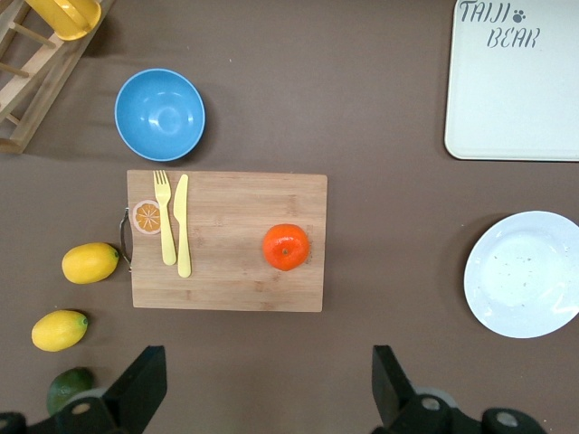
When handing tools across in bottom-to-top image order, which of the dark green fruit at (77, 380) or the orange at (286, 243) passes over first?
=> The dark green fruit
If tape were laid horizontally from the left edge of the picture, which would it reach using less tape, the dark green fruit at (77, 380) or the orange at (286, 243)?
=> The dark green fruit
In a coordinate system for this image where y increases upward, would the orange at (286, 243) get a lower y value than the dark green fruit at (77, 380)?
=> No
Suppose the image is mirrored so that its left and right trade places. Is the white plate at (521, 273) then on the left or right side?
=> Left
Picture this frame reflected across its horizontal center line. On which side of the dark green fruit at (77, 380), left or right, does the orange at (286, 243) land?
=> Right
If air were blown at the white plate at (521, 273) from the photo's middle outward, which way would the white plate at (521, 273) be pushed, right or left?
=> Right
